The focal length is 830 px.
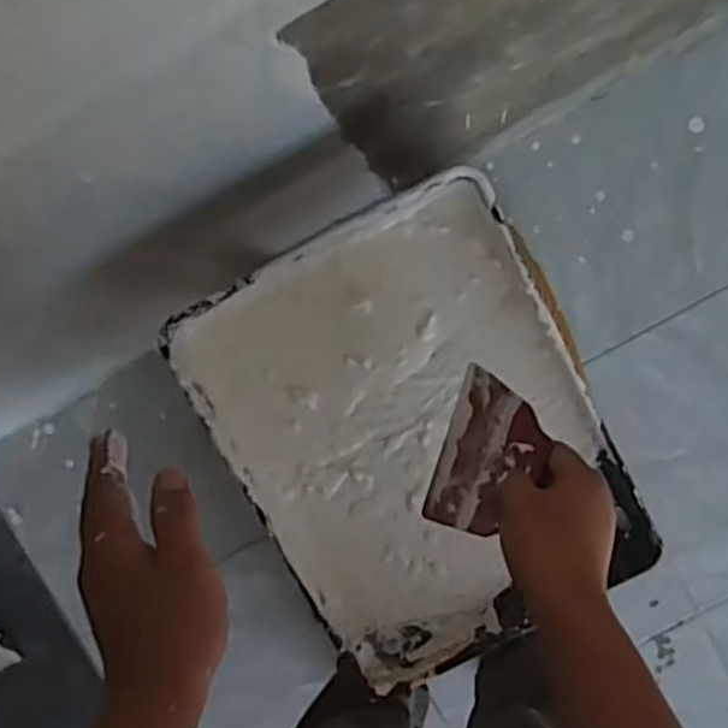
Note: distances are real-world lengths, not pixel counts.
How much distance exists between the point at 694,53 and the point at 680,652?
2.678 feet

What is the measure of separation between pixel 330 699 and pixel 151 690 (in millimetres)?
588

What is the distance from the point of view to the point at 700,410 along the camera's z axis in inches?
43.62

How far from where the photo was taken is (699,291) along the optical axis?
1.11 meters

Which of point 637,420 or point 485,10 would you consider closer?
point 485,10

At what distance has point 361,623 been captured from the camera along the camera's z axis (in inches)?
27.35

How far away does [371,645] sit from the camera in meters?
0.70

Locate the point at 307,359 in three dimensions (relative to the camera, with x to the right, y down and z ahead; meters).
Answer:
(-0.045, -0.003, 0.700)

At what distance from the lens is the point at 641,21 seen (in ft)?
2.72

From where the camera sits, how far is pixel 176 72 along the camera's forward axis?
44.2cm

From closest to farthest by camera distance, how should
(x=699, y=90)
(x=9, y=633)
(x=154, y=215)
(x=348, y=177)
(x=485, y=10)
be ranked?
1. (x=485, y=10)
2. (x=154, y=215)
3. (x=348, y=177)
4. (x=699, y=90)
5. (x=9, y=633)

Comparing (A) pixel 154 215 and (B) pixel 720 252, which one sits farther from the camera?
(B) pixel 720 252

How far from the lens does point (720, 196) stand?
110.1cm

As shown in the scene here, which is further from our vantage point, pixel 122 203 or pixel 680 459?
pixel 680 459

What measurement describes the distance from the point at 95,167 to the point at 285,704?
3.009 ft

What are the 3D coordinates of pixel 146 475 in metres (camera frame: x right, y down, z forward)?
(-0.303, 0.160, 1.206)

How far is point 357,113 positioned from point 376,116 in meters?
0.04

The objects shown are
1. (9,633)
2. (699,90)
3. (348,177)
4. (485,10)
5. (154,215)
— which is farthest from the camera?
(9,633)

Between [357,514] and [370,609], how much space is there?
0.08m

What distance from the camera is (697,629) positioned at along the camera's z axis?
111.6cm

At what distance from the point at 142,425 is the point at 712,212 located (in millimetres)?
828

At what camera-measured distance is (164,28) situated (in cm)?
38.8

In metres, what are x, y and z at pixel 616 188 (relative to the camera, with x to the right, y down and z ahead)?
(0.340, -0.235, 1.110)
